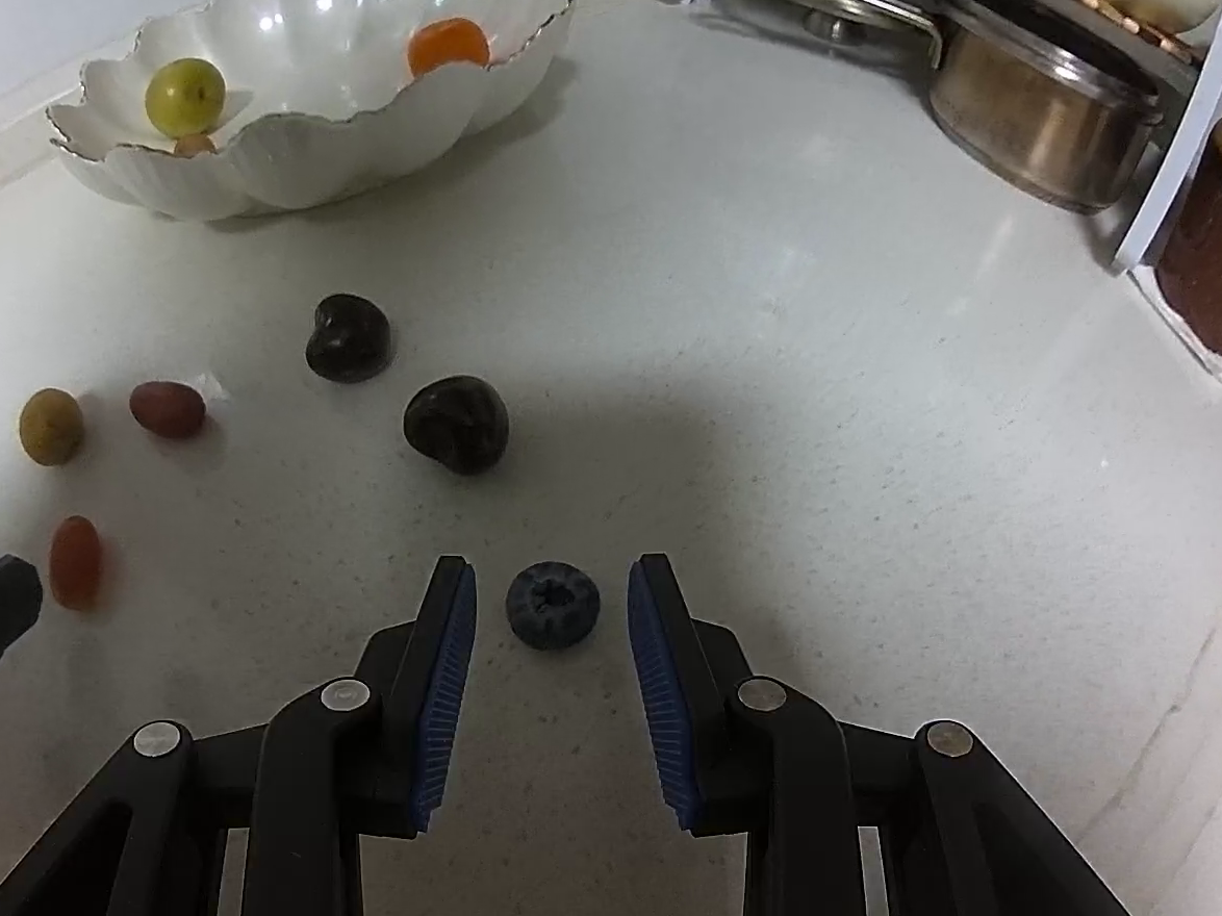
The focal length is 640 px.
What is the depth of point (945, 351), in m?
0.212
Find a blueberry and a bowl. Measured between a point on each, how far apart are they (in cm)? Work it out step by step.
Blueberry: at (553, 603), depth: about 14.6 cm
Bowl: at (293, 164), depth: about 20.8 cm
Difference in the image plane: about 16.3 cm
Depth difference = 20.8 - 14.6 = 6.2 cm
Distance = sqrt(difference in the image plane^2 + depth difference^2) = sqrt(16.3^2 + 6.2^2) = 17.4 cm
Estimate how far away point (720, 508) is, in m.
0.176
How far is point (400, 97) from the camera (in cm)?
20.0
